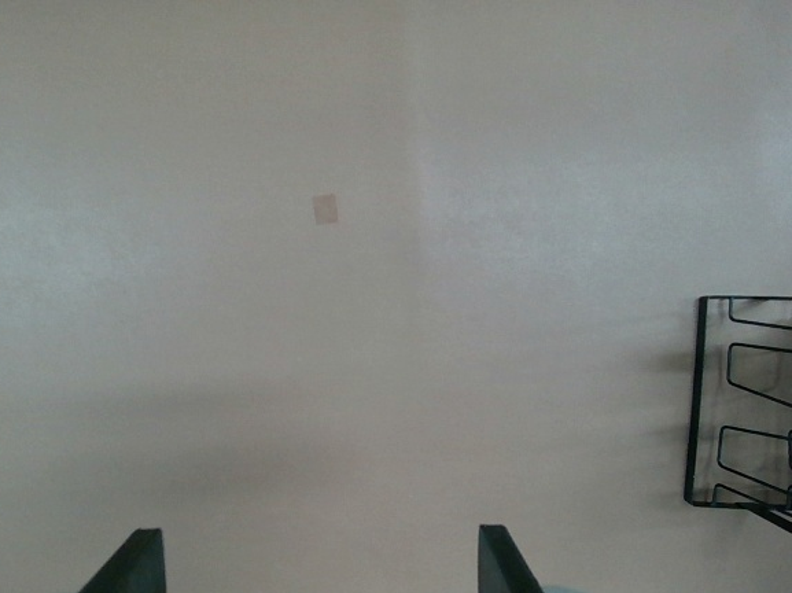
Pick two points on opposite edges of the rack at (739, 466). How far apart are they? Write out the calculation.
Physical size ≈ 22.8 cm
Edge pixels: (737, 295), (737, 508)
Size in the image = 508 - 295 = 213 px
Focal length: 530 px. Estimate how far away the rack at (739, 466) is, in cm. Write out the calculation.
Distance from the camera = focal length * physical size / size in the image = 530 * 22.8 / 213 = 56.7 cm
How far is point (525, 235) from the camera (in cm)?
55.8
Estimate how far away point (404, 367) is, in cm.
57.2
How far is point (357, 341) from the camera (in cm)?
57.1
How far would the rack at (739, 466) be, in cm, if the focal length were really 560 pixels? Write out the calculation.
Distance from the camera = focal length * physical size / size in the image = 560 * 22.8 / 213 = 59.9 cm
